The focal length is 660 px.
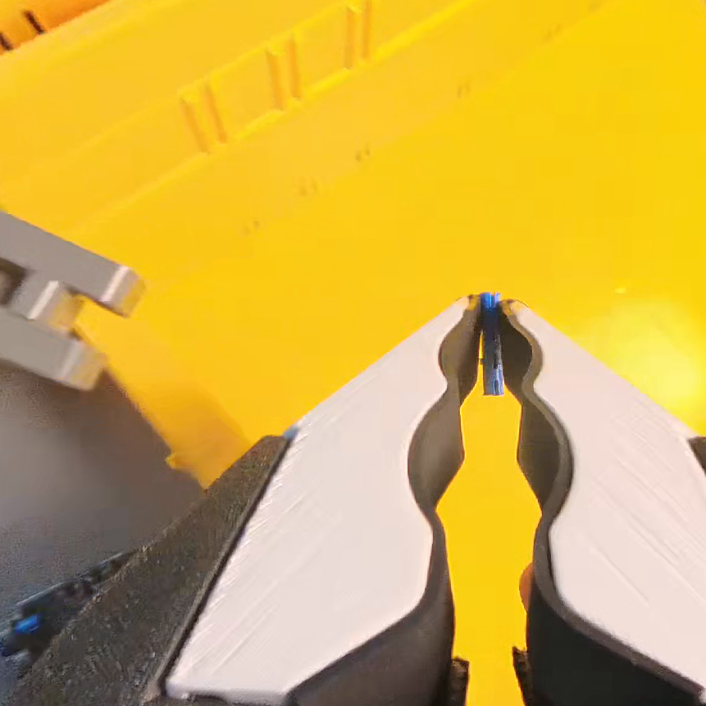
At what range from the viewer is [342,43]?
18.3 cm

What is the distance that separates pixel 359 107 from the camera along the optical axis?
0.21m

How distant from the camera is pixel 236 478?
93 mm

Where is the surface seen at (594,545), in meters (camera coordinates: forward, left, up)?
(0.073, -0.029, -0.023)

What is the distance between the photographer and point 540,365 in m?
0.11

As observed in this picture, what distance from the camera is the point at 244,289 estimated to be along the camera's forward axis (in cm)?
23.3

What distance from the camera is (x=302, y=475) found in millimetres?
92

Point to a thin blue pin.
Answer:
(490, 353)

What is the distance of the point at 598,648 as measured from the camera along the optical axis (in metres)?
0.06

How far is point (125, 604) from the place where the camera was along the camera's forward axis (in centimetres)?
7.8

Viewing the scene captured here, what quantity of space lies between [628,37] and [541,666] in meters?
0.26

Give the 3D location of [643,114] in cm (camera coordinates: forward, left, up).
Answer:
(24.8, -11.8, 9.6)
